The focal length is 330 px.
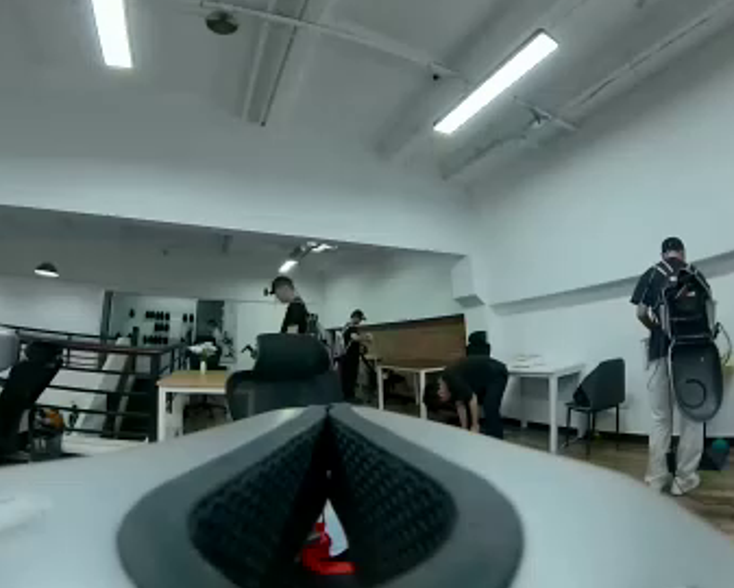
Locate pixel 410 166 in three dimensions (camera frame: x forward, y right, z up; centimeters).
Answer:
(402.0, 58.6, 162.2)

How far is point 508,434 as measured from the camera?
3.499m

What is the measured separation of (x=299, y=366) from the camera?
129.4 centimetres

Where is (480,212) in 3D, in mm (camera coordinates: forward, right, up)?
(4186, 1512, 1047)

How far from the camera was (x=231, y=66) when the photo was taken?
243.4cm

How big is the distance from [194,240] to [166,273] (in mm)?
780

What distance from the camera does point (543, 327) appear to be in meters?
3.524

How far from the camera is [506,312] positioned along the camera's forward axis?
13.044 ft

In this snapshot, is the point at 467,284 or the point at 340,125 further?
the point at 467,284

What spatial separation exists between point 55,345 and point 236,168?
88.77 inches

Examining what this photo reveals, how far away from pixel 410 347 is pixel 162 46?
551.4 centimetres

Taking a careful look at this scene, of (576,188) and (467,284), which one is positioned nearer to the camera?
(576,188)

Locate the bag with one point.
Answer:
[323, 545]

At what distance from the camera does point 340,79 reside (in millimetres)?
2698

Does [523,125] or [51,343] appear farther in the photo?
[523,125]

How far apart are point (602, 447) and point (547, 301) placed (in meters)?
1.566

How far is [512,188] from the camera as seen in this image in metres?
3.704

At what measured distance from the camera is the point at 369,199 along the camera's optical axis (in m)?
3.654
